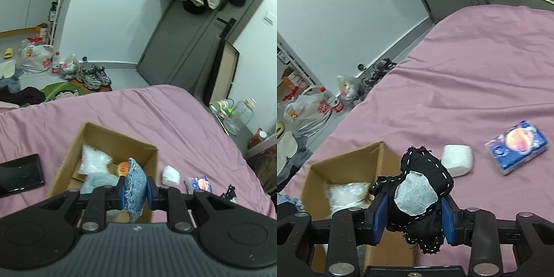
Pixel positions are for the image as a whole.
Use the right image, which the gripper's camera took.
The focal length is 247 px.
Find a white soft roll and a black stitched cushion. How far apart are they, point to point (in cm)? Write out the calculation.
White soft roll: pixel (457, 160), depth ~ 33.5 cm
Black stitched cushion: pixel (424, 182), depth ~ 13.3 cm
Gap across the image ~ 5.4 cm
Depth gap = 33.5 - 13.3 = 20.2 cm
Straight-line distance = sqrt(gap across the image**2 + depth gap**2) = sqrt(5.4**2 + 20.2**2) = 20.9 cm
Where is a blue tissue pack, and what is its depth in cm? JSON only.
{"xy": [516, 146], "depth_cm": 30.2}
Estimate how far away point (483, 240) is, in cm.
7.3
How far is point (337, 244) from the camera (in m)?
0.069
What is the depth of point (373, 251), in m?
0.235
